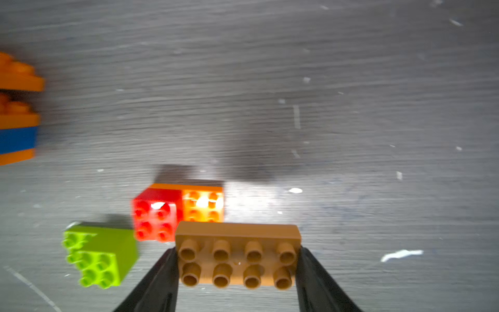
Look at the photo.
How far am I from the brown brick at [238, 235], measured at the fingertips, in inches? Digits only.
0.7
